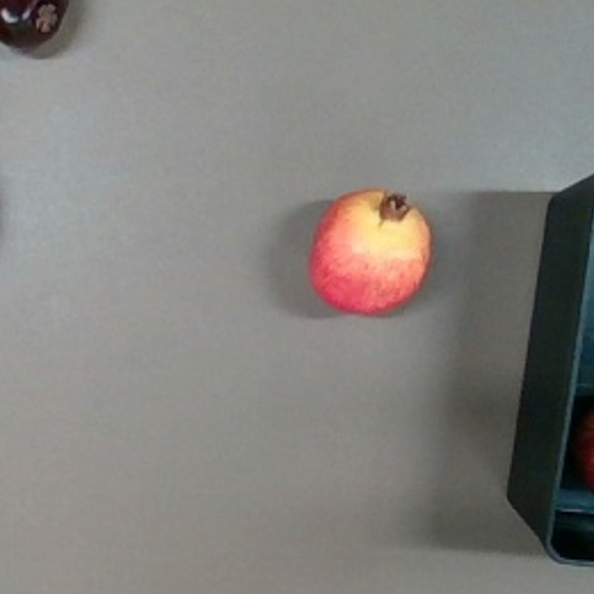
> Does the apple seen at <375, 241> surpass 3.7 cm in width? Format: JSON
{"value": true}
